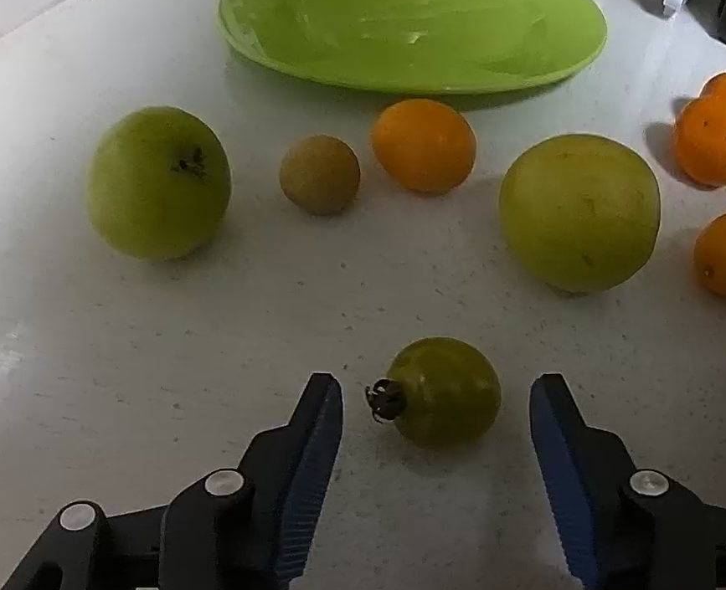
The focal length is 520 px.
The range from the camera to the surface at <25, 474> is 12.6cm.
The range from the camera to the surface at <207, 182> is 15.2cm.
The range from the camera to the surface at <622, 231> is 12.7cm.
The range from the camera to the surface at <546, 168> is 13.3cm.
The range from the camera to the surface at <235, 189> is 18.9cm.
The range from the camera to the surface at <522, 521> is 11.9cm.
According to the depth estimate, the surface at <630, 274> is 13.6cm from the camera.
